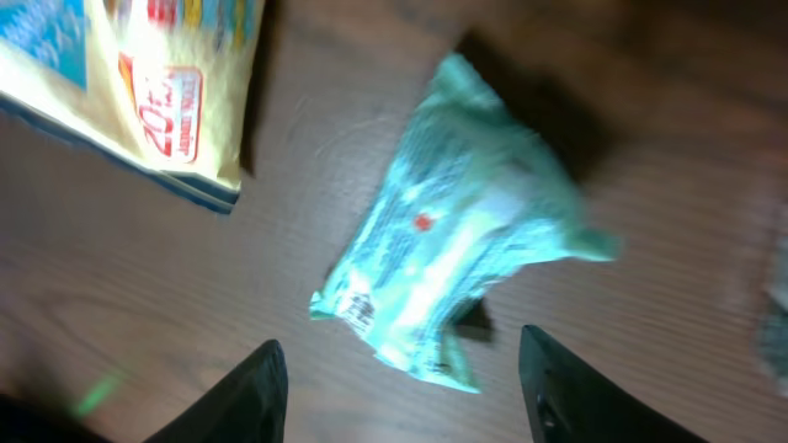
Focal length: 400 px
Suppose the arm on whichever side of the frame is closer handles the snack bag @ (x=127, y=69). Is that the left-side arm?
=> Yes.
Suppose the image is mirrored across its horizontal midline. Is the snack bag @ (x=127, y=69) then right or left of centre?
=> Left.
